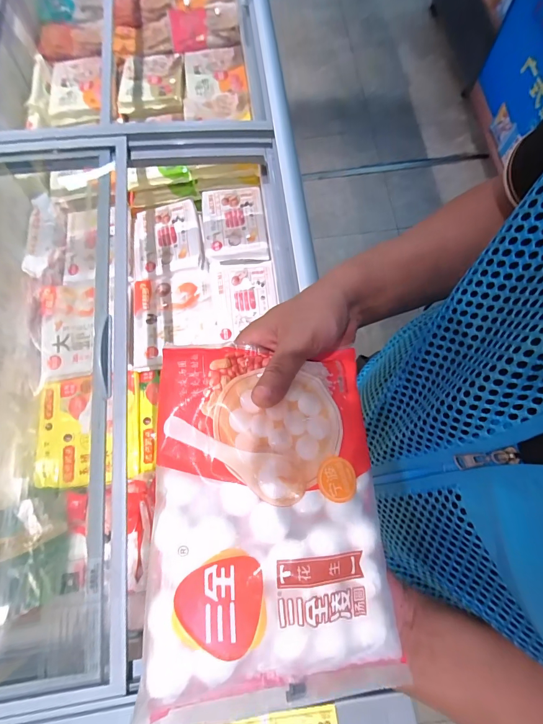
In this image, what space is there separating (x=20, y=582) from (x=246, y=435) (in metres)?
0.906

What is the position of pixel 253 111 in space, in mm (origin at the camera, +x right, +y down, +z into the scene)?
(-52, -730, 1014)

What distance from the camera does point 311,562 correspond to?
0.227 metres

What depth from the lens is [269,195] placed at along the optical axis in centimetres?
81.6

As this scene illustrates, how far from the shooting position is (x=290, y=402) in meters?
0.263

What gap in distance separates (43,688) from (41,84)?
4.706 feet

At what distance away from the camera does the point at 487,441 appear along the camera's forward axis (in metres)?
0.217

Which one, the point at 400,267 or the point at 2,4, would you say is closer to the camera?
the point at 400,267

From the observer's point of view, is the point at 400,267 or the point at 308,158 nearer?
the point at 400,267

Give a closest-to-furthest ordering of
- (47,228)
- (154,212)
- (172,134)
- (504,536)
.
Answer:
(504,536)
(172,134)
(47,228)
(154,212)

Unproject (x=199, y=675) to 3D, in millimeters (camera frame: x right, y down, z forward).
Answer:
(-41, 181, 207)

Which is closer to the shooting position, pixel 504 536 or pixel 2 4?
pixel 504 536

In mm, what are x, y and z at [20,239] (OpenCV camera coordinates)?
(-661, -326, 944)

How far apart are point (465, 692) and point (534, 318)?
263 mm

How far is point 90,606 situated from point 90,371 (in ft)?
1.863

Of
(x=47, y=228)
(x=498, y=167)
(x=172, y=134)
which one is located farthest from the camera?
(x=498, y=167)

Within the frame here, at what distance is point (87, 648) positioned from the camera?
487 mm

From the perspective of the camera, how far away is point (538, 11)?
1267 millimetres

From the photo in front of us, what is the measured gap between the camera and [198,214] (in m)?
1.078

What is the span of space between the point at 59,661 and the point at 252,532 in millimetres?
485

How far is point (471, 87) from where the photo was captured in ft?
5.870

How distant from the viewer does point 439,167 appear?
1.723 meters

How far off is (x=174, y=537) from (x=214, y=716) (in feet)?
0.326
